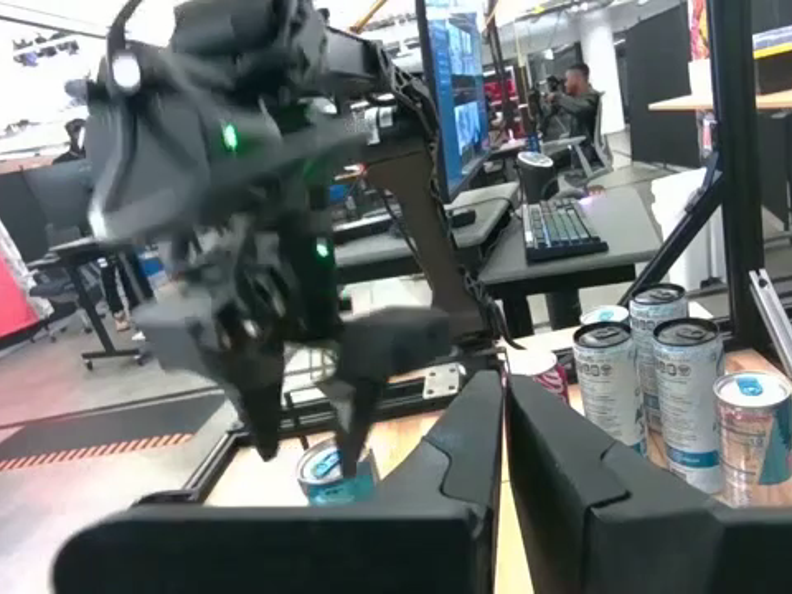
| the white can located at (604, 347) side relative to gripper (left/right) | right |
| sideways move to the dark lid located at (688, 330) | 19.2 cm to the right |
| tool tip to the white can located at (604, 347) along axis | 33.6 cm |
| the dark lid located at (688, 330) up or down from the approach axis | down |
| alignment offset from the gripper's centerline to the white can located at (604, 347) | 12.3 cm to the right, then 14.4 cm down |
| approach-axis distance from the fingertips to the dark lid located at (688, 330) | 32.9 cm |
